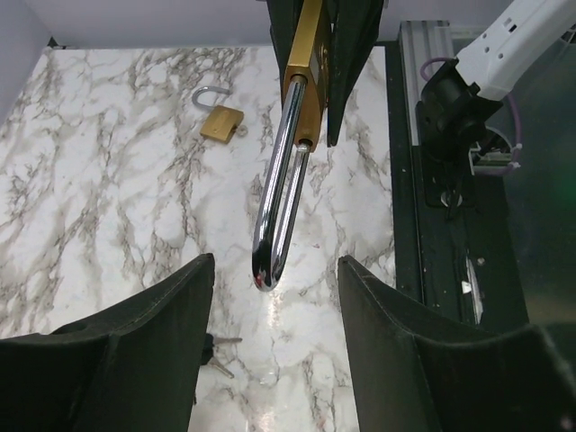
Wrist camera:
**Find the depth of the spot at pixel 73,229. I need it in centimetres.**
54.4 centimetres

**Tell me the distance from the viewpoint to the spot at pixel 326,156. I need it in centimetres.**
56.8 centimetres

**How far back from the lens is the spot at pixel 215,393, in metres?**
0.428 metres

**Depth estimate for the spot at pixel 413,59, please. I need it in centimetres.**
64.9 centimetres

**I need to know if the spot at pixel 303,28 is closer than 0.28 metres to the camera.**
Yes

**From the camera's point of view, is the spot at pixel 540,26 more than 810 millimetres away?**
No

